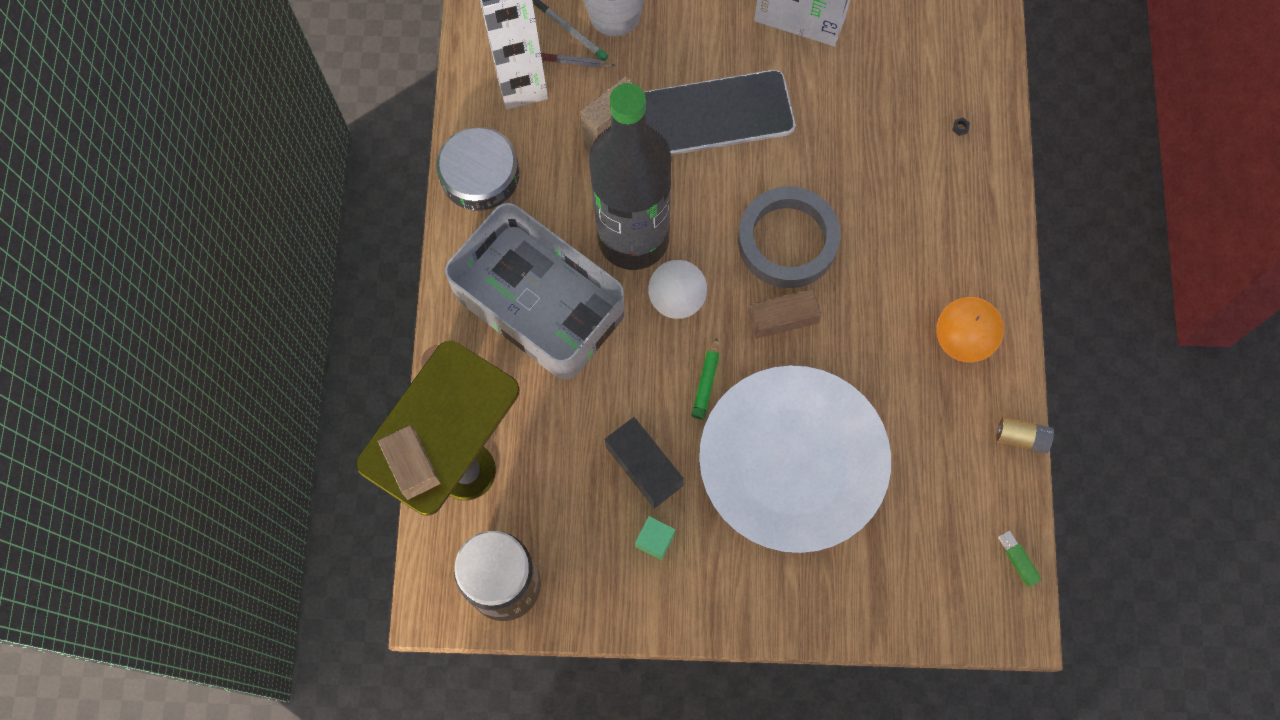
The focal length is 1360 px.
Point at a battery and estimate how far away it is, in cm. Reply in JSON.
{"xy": [1025, 435], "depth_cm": 133.2}
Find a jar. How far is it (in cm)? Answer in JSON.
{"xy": [497, 575], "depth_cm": 120.5}
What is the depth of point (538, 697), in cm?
218.9
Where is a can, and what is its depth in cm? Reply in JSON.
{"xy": [478, 168], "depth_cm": 141.4}
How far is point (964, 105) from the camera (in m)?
1.467
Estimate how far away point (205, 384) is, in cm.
175.3
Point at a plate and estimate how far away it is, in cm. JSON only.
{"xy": [795, 459], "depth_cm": 134.9}
